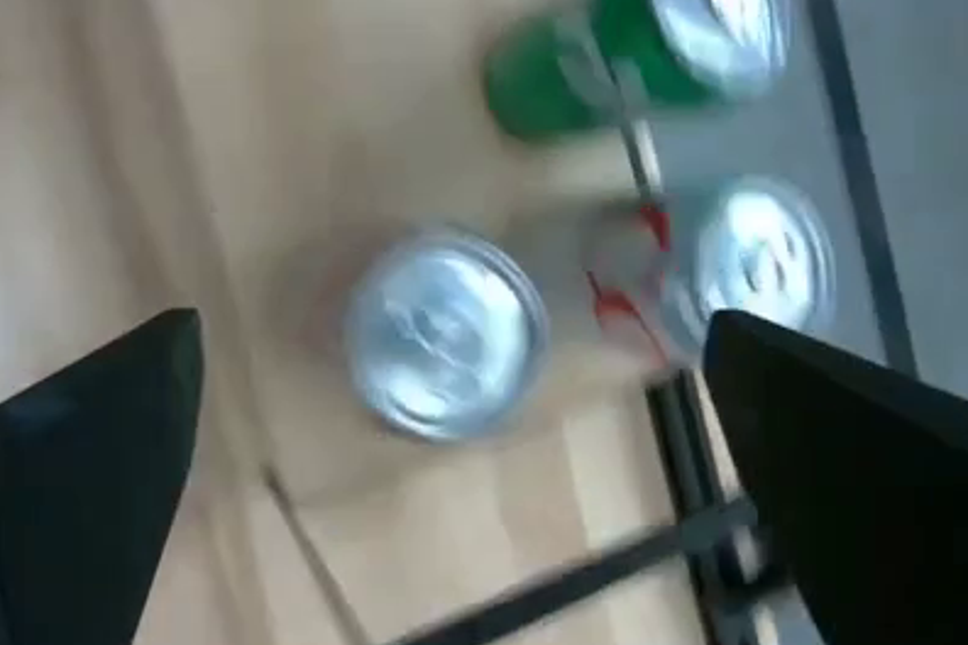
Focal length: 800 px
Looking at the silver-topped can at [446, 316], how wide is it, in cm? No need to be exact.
About 6 cm

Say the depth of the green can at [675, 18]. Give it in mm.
About 244 mm

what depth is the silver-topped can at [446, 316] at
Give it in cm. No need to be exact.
About 22 cm

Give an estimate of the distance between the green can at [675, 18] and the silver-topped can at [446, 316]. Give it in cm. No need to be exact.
About 12 cm

